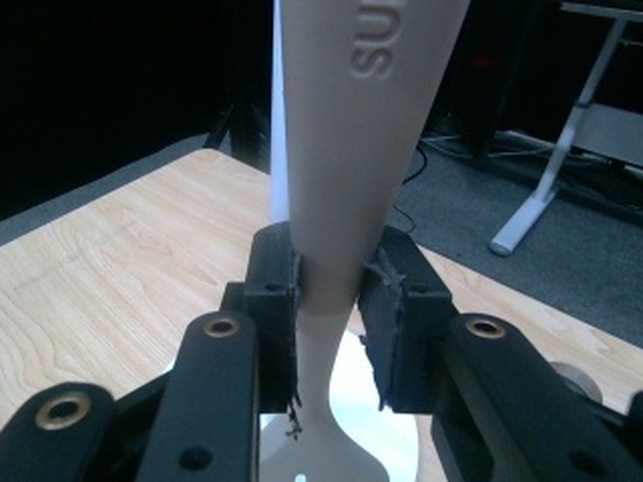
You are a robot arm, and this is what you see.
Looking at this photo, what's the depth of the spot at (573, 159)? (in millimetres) I'd estimate 1824 millimetres.
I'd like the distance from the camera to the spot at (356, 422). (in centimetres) Somewhere near 33.6 centimetres.
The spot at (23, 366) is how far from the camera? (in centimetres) Roughly 36.0 centimetres.
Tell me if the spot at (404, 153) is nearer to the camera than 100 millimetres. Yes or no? Yes.
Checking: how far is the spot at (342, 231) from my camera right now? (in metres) Approximately 0.081 metres.
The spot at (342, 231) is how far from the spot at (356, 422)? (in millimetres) About 293 millimetres apart.
